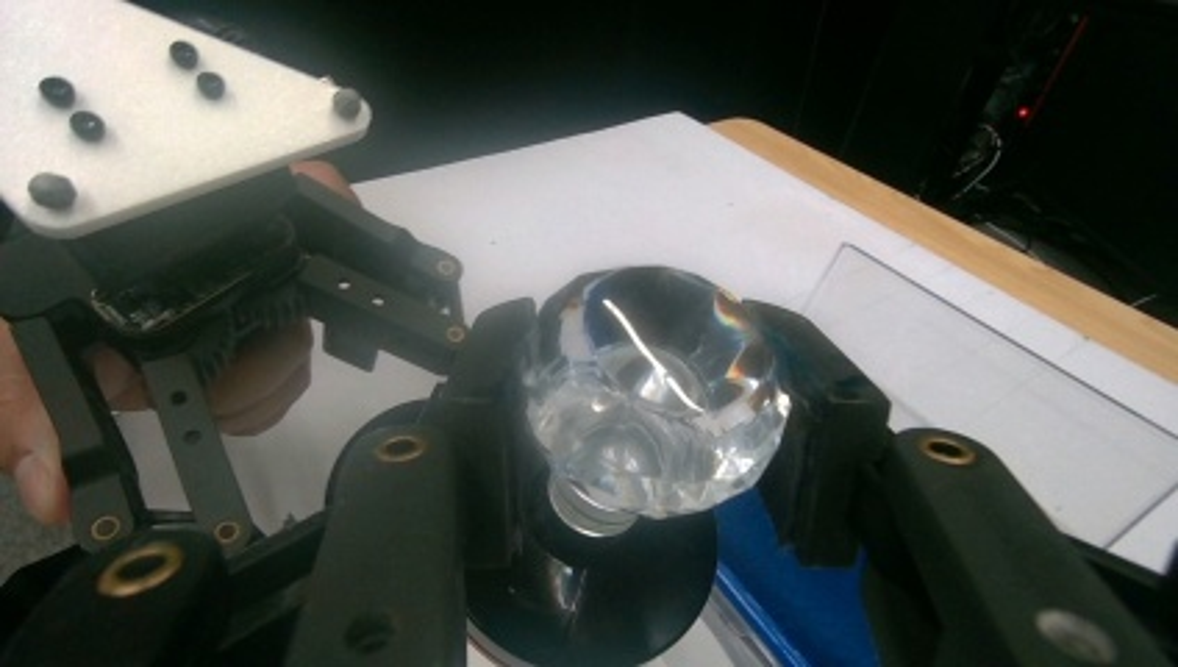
1. How far is the faceted knob from where the picture was taken? Report lengths in cm.
The faceted knob sits about 7.9 centimetres away.
2. narrower than 1 centimetre, the faceted knob?
nope
